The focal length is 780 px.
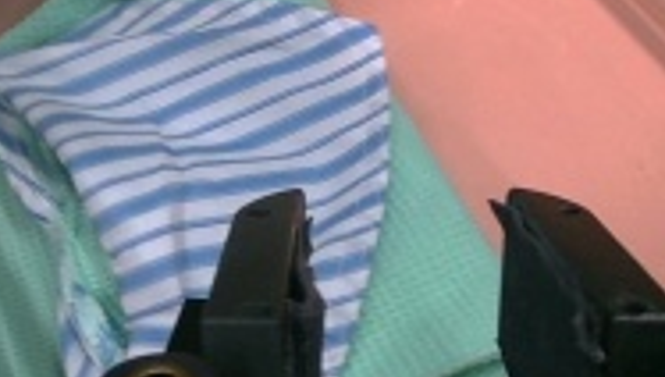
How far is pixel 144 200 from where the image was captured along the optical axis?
0.591 feet

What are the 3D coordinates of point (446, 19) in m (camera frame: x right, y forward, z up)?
(0.038, 0.258, 0.056)

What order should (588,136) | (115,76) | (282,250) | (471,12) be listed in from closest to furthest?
(282,250)
(115,76)
(588,136)
(471,12)

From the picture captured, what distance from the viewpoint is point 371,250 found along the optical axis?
0.602 feet

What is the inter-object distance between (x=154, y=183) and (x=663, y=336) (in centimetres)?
13.4

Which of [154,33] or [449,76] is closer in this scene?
[154,33]

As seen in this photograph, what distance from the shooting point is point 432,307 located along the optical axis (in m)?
0.185

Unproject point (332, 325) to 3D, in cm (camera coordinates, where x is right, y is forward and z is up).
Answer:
(0.0, 17.9, -3.2)

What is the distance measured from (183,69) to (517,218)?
0.134 m

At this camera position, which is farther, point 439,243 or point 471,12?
point 471,12

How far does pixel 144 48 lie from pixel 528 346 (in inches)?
5.82

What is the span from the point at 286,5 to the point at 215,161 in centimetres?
5.0

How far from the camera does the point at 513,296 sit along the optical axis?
0.315ft

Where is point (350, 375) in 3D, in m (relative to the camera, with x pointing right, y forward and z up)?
(0.004, 0.179, -0.043)

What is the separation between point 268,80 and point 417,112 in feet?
0.179

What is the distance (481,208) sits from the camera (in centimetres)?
22.5

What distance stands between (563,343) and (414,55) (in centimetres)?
18.1

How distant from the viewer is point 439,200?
0.642 ft

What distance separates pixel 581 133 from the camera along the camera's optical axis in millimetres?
238

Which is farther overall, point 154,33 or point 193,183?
point 154,33

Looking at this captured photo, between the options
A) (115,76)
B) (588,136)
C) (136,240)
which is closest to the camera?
(136,240)

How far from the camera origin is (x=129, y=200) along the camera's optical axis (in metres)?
0.180

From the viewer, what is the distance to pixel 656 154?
23.5 cm
